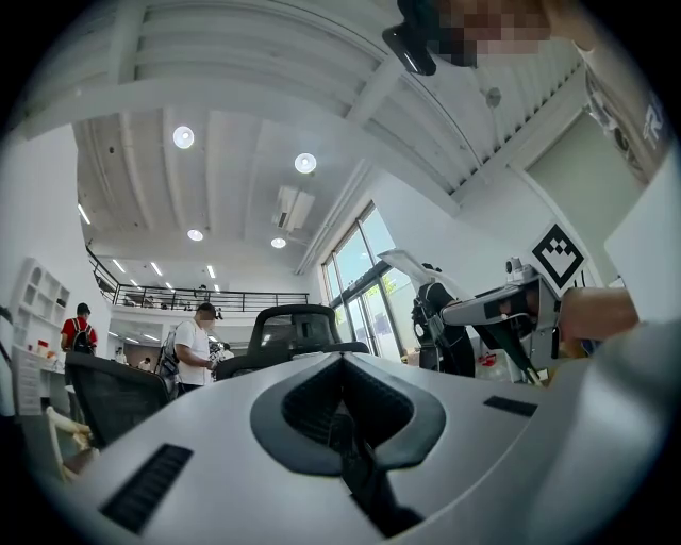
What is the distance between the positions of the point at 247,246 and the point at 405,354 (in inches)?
241.51

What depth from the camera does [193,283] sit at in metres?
4.162

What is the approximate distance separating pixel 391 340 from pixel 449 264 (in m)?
2.132

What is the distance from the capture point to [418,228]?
8.514ft

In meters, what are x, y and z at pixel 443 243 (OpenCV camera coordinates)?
(1.603, -0.492, 2.232)

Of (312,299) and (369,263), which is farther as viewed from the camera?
(312,299)

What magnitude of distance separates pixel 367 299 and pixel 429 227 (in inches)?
93.80

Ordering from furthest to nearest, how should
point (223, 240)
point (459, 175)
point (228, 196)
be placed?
point (223, 240)
point (228, 196)
point (459, 175)

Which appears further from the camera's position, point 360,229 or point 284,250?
point 284,250

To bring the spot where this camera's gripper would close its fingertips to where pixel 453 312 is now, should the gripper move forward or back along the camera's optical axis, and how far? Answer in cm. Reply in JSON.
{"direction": "forward", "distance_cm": 7.4}

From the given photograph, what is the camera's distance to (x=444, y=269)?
221.2cm

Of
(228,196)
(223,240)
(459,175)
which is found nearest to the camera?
(459,175)

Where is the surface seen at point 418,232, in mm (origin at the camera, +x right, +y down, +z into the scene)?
(1372, -739, 2602)

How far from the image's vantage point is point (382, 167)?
1.319 m

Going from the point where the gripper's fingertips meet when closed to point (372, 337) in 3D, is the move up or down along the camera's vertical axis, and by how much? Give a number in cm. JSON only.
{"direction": "down", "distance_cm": 154.9}

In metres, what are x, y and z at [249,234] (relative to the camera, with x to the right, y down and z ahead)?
(-3.187, -1.408, 5.117)

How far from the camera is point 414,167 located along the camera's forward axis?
1.398 m

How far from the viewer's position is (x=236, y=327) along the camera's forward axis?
4320 millimetres

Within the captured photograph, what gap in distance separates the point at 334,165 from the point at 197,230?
4264mm

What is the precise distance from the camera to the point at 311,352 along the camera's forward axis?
43.0 centimetres

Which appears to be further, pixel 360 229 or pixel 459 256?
pixel 360 229

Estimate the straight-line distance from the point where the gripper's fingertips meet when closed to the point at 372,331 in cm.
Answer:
412.4

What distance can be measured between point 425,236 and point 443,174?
41.54 inches

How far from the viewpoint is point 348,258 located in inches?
191.65

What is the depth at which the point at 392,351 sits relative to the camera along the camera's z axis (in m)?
3.351

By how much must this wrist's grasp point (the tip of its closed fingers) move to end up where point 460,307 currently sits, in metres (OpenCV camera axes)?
(0.146, -0.012, 0.066)

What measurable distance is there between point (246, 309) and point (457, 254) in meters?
5.635
